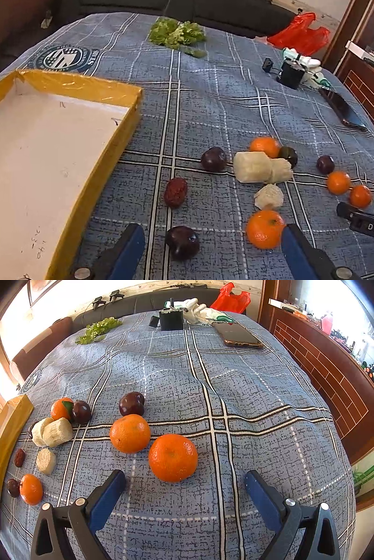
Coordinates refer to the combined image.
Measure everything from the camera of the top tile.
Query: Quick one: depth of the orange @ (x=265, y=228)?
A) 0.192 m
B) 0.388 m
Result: A)
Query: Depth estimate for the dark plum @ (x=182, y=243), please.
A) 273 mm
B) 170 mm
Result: B)
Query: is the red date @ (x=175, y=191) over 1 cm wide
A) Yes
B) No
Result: A)
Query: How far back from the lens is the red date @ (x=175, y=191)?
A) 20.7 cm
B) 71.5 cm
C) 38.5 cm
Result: A)
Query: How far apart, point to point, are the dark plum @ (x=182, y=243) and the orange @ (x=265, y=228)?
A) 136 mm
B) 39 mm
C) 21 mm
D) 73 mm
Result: D)
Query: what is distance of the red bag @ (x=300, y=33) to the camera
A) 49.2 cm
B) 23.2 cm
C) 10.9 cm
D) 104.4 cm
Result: D)
